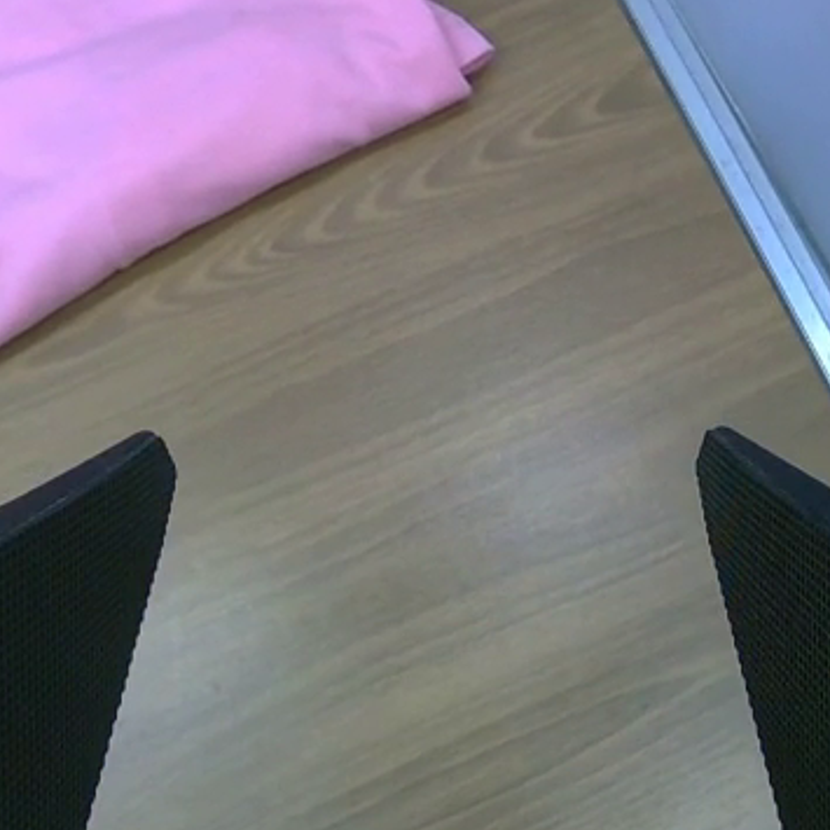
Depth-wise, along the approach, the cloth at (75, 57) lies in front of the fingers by 24.7 centimeters.
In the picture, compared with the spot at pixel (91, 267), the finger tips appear lower.
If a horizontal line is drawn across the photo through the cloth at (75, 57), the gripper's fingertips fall below it.
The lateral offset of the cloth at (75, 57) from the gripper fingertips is 15.2 centimeters left.
